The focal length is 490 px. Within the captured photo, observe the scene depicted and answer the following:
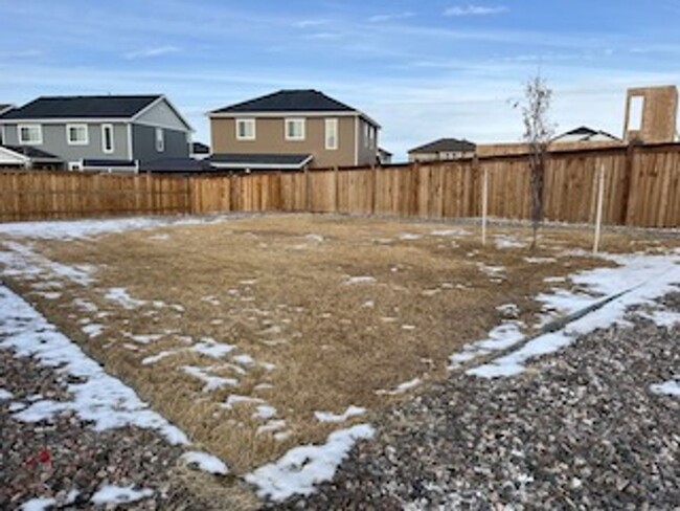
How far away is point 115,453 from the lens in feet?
7.41

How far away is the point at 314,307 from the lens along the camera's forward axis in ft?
16.2

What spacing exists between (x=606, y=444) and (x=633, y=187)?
1030 centimetres

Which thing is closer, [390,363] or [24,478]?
[24,478]

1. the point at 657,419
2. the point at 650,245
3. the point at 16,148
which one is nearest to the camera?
the point at 657,419

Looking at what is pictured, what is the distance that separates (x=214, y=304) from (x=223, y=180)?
14431 millimetres

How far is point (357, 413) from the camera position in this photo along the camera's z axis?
2.73 meters

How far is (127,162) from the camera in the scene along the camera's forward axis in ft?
82.9

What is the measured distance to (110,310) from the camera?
478 cm

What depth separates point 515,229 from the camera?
11891mm

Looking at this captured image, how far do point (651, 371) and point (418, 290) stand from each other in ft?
8.84

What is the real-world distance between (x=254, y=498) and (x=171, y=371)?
155 centimetres

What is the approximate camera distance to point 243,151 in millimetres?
25203

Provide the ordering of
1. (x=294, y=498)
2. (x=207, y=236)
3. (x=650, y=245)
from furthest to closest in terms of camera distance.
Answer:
(x=207, y=236), (x=650, y=245), (x=294, y=498)

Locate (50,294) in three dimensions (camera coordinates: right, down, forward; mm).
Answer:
(-3168, 430, 5410)

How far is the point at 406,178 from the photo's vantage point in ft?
49.4

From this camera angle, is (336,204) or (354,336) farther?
(336,204)

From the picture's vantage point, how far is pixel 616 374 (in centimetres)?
326

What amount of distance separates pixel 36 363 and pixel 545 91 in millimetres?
8715

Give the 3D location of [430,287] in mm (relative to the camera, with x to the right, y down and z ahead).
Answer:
(1076, 379, 5871)

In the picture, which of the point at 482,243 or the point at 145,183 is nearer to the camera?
the point at 482,243

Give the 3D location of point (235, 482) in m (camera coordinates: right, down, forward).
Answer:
(-0.44, 0.95, 2.07)

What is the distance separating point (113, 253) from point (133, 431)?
6754mm
